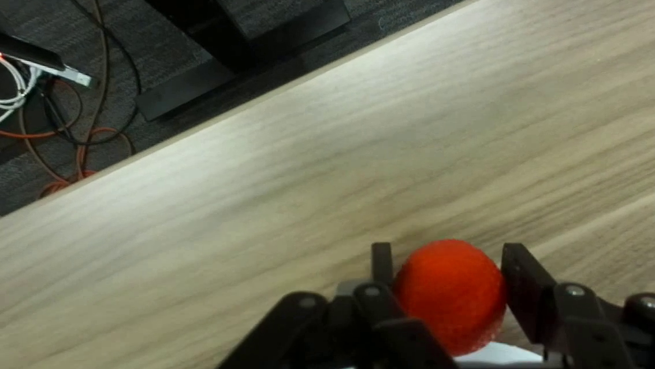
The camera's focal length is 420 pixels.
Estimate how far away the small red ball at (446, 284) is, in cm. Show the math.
Real span ≈ 4.4 cm
Edges: (413, 253), (497, 333)
Span in the image = √((497 − 413)² + (333 − 253)²) = 116 px
Depth = focal length × real span / span in the image = 420 × 4.4 / 116 = 15.9 cm
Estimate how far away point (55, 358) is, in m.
0.201
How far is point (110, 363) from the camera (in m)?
0.204
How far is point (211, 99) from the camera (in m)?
1.211
